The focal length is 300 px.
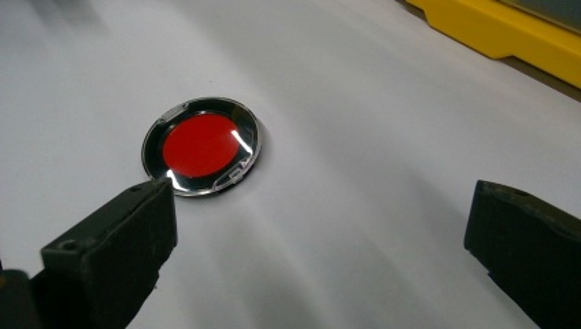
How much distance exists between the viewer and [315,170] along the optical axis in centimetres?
15.1

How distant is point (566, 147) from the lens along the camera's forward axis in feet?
0.490

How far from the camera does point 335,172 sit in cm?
15.0

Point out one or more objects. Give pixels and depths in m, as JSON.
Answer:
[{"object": "case", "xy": [202, 145], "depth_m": 0.154}]

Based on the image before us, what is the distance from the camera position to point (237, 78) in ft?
0.626

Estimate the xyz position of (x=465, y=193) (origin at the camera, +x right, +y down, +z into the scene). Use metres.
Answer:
(0.082, 0.014, 0.139)

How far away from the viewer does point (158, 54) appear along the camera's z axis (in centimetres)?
21.0

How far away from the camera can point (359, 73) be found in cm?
18.7

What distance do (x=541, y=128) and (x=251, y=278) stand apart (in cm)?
16.7

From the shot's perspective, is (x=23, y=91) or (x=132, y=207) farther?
(x=23, y=91)

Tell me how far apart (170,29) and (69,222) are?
0.156 m

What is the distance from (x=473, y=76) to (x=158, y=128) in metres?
0.187

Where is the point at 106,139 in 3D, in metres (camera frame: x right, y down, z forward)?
(-0.106, -0.014, 0.171)

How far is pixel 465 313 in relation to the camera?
0.113 metres

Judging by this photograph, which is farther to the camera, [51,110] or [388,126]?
[51,110]

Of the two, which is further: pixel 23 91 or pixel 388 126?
pixel 23 91

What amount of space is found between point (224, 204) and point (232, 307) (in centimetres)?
4.6

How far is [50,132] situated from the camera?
176 millimetres
